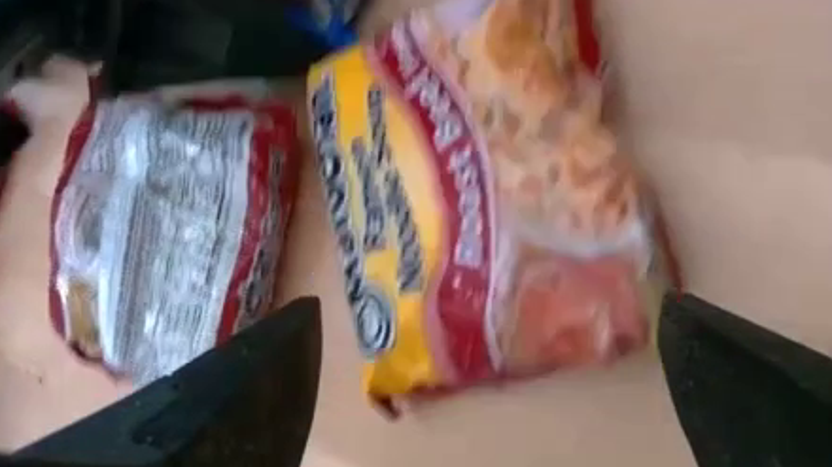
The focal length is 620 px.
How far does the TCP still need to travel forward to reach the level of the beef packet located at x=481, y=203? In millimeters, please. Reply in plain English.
63 mm.
